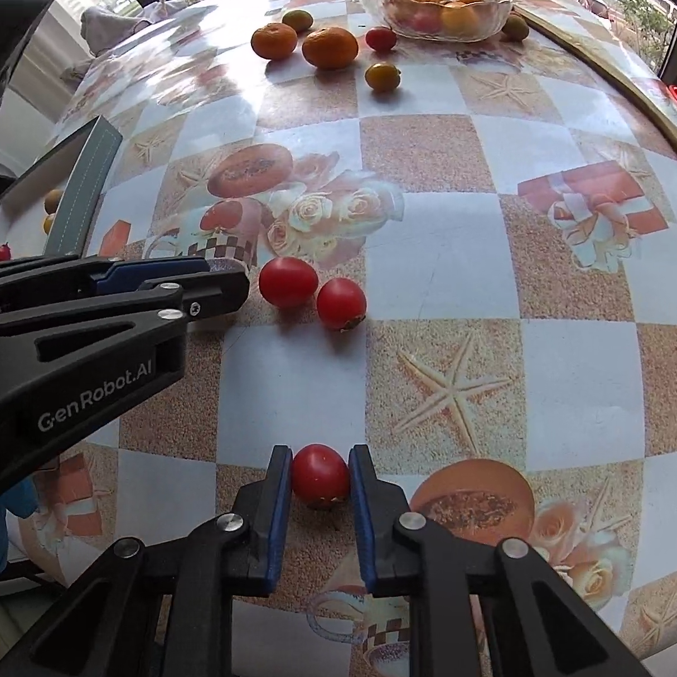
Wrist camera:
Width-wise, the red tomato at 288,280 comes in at 24 mm.
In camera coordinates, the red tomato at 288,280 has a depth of 129 mm.
